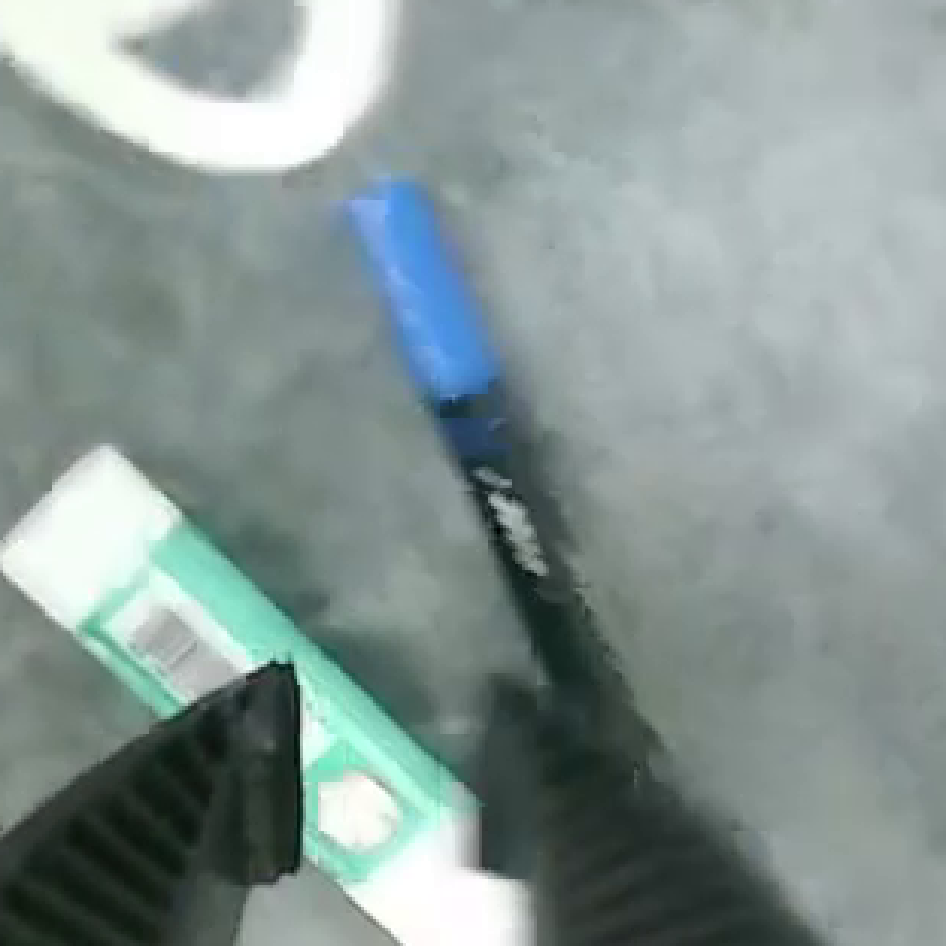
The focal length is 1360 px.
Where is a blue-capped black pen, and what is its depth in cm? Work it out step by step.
Pixel: (413, 265)
Opposite edges: (377, 183), (601, 710)
Apparent size = √((601 − 377)² + (710 − 183)²) = 573 px
Physical size ≈ 7.3 cm
Depth = focal length × physical size / apparent size = 1360 × 7.3 / 573 = 17.3 cm
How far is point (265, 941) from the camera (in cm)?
19.2
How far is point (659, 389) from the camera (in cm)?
17.6
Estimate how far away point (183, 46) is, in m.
0.165
